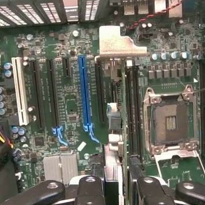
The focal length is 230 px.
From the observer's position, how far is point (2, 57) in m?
0.286

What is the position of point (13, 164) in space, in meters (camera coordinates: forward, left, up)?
(0.305, 0.119, -0.084)

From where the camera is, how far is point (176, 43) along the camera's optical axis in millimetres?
305

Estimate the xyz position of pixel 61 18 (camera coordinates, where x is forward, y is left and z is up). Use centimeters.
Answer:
(26.0, 4.7, 9.7)

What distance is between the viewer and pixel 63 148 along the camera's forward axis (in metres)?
0.309

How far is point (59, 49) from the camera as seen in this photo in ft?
0.959

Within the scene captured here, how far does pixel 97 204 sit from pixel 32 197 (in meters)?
0.028

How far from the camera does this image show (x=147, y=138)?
1.043 feet

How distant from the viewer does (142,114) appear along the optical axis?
31.3 cm

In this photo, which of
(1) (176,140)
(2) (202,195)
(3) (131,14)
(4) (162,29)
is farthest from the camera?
(1) (176,140)

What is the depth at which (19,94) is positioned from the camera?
0.928 feet

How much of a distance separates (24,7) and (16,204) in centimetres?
17.1

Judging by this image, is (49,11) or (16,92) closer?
(49,11)

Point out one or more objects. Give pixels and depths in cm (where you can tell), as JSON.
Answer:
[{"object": "bare processor socket", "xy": [172, 121], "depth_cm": 31.8}, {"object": "gpu", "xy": [114, 128]}, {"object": "perforated slot covers", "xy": [41, 10], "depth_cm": 21.5}]

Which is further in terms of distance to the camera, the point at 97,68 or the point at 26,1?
the point at 97,68

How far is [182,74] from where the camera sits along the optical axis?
30.4 cm

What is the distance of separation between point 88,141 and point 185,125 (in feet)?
0.454

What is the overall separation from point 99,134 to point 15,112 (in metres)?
0.115
